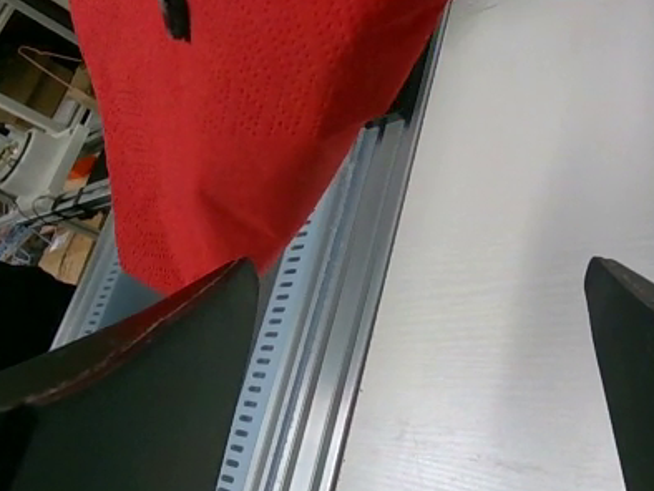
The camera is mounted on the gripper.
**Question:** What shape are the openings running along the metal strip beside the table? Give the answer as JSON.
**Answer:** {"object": "openings in the metal strip", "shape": "short, elongated slots"}

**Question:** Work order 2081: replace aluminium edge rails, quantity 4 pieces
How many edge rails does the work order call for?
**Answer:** 4 pieces

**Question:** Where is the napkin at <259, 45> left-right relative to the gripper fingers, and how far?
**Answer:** left by 1.1 in

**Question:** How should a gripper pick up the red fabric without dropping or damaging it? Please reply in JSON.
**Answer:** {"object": "red fabric", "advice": "Pinch a fold of the cloth between the fingers, close gently but firmly, and lift slowly so it doesn't snag on the metal rail."}

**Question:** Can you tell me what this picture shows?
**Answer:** A close-up from a gripper's viewpoint shows a red perforated cloth over the metal-railed edge of a white surface, with dark gripper fingers at both sides and a cluttered area in the background.

